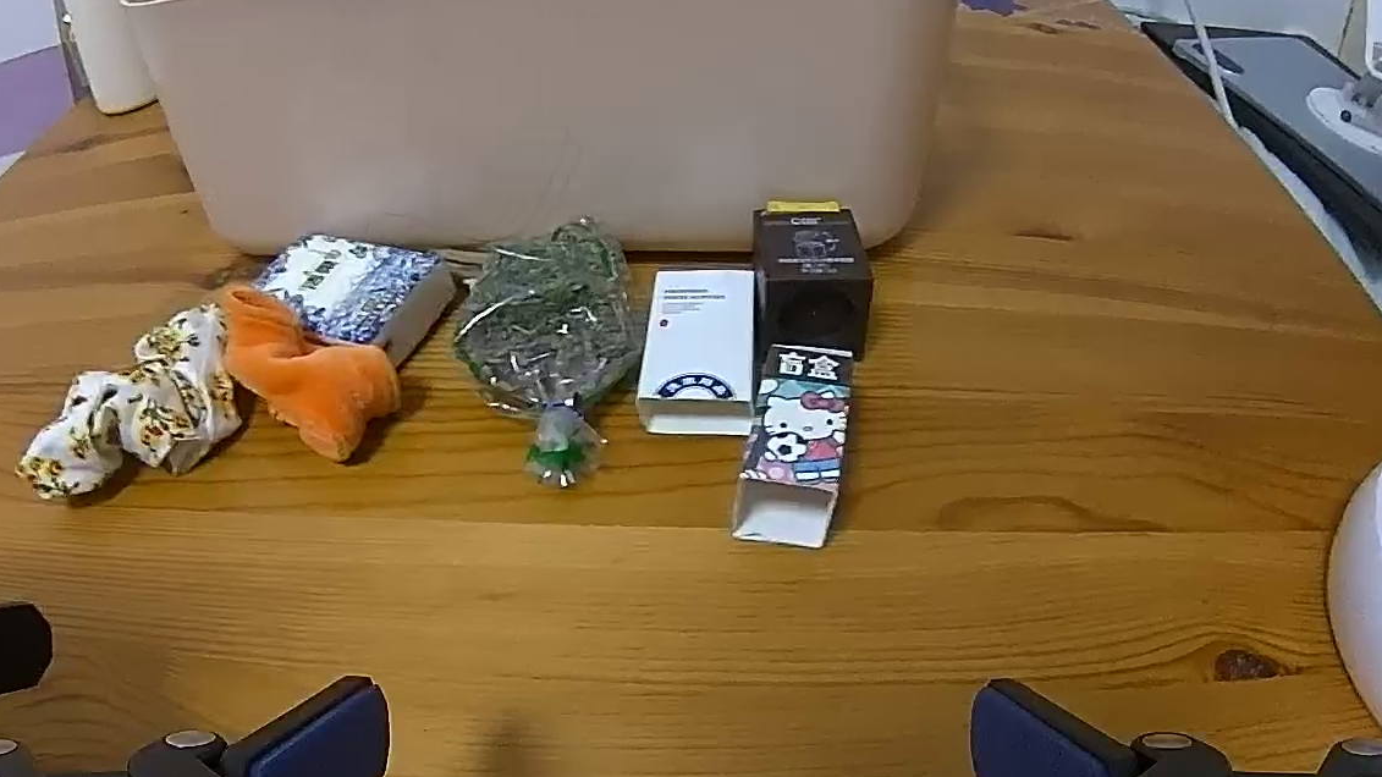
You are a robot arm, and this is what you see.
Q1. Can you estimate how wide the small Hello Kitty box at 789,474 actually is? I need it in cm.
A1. 2.4 cm

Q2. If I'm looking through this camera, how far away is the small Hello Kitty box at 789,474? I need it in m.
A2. 0.218 m

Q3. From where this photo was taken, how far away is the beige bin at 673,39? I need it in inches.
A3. 9.6 in

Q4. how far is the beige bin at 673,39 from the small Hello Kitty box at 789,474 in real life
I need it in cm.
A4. 13.3 cm

